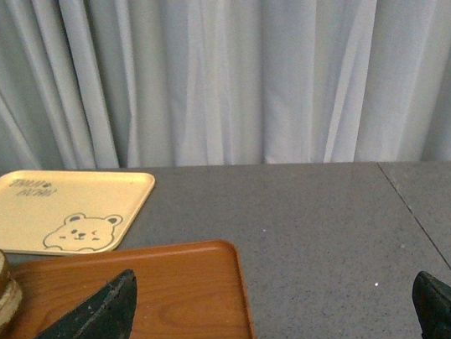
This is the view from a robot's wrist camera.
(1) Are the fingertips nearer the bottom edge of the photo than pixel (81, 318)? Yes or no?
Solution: No.
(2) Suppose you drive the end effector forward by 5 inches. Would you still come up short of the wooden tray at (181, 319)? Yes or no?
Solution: Yes.
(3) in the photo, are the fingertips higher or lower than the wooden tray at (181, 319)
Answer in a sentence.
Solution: The fingertips are higher in the photo.
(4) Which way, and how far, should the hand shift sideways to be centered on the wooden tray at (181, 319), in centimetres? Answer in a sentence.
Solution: The lateral move that lines the hand up with the wooden tray at (181, 319) is 8.2 centimetres left.
